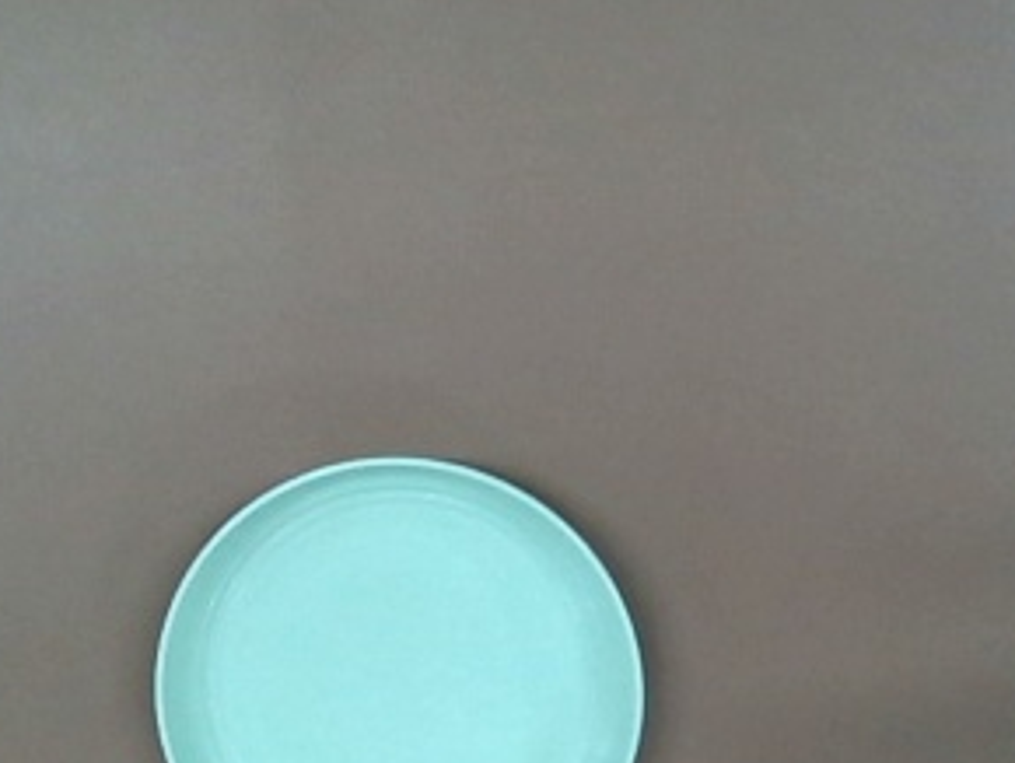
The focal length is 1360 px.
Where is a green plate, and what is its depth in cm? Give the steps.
Location: (393, 652)
Endpoints: (155, 693), (642, 693)
Span in pixels = 642 - 155 = 487 px
True span ≈ 19.9 cm
Distance from the camera = focal length × true span / span in pixels = 1360 × 19.9 / 487 = 55.6 cm
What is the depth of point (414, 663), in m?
0.570
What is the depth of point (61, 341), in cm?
55.3
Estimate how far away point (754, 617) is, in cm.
56.7
